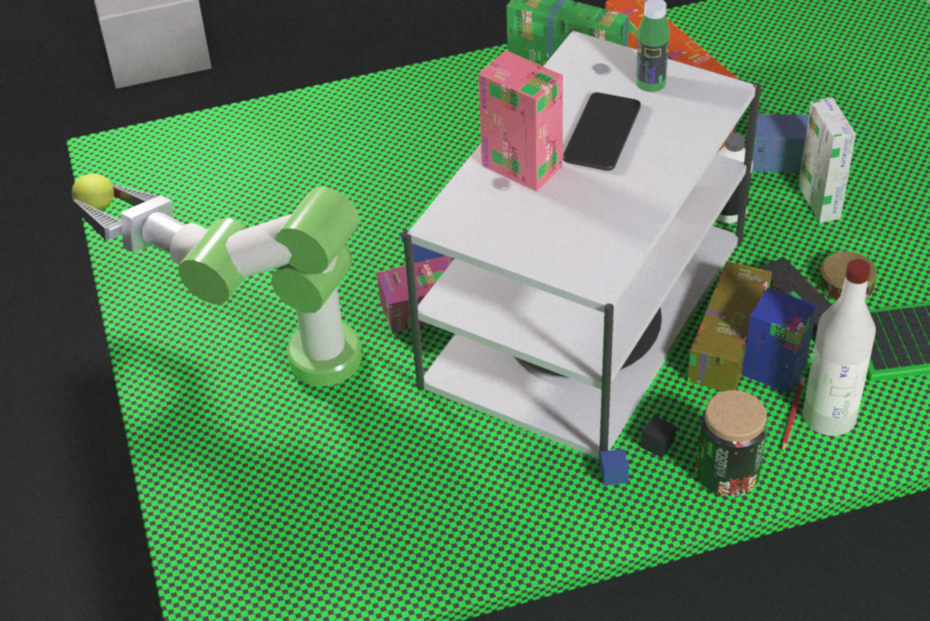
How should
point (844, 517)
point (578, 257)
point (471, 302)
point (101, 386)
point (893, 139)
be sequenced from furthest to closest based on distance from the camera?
point (101, 386) → point (844, 517) → point (893, 139) → point (471, 302) → point (578, 257)

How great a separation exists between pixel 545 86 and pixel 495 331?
0.351 m

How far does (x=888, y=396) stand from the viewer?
7.643 ft

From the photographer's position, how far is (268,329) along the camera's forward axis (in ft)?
8.100

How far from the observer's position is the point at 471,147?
274.4 centimetres

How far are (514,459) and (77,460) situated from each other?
1187 millimetres

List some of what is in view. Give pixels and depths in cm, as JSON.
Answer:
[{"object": "pencil", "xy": [793, 413], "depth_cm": 230.6}, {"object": "bottle", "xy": [840, 357], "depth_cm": 216.6}]

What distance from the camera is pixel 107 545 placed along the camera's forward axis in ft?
9.791

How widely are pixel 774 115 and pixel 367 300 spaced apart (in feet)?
2.455

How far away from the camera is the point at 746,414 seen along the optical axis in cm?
214.5

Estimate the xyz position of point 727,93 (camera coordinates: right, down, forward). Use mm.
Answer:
(380, -314, 2323)

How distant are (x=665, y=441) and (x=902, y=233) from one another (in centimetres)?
60.7

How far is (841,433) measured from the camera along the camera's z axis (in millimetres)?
2282

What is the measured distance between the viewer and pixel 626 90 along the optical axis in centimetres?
233.7

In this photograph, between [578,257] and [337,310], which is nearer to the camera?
[578,257]

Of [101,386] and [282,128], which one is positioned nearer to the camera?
[282,128]

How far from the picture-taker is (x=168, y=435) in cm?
233.2

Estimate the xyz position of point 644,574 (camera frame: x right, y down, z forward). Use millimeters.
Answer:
(325, 475, 2896)
